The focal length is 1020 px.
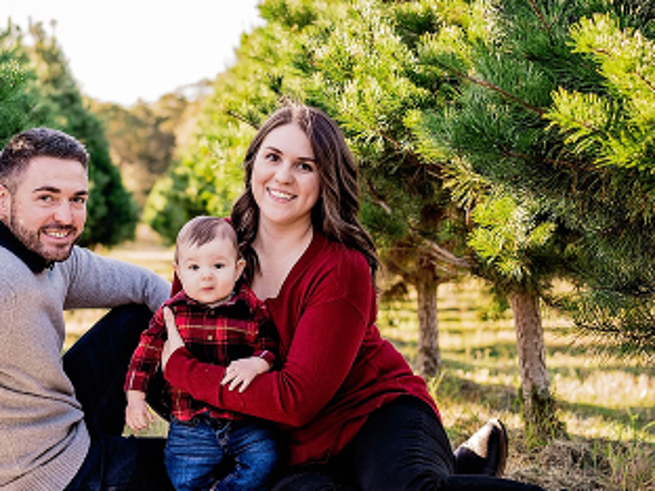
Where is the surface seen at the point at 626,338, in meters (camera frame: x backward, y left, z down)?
(-4.92, -1.37, 0.42)

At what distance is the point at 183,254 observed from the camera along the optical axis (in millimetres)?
4073

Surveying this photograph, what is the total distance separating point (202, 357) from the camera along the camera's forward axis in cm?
419

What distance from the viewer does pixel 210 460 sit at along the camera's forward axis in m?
4.24

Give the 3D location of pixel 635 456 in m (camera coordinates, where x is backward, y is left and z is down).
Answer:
(-6.76, -1.91, 1.30)

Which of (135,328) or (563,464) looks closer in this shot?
(135,328)

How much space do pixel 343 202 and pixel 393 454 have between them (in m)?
1.06

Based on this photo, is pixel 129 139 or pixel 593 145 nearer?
pixel 593 145

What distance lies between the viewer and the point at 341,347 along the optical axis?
13.4 feet

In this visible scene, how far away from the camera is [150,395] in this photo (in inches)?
173

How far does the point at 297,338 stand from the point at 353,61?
3.51 m

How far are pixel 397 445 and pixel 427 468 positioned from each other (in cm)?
14

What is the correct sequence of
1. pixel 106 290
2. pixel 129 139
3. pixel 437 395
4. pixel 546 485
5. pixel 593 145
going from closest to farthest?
pixel 593 145 < pixel 106 290 < pixel 546 485 < pixel 437 395 < pixel 129 139

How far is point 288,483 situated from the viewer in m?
4.18

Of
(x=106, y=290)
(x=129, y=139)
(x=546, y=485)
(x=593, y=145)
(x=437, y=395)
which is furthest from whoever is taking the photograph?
(x=129, y=139)

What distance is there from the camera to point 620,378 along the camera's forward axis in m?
11.9

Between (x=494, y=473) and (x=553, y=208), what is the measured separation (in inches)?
50.4

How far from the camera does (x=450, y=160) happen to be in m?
4.69

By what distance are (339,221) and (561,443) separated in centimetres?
334

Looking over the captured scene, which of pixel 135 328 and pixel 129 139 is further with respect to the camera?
pixel 129 139

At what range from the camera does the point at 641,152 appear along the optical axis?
357cm

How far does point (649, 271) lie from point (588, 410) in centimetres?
515

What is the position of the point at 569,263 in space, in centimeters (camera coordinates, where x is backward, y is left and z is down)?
(-654, -150, 10)
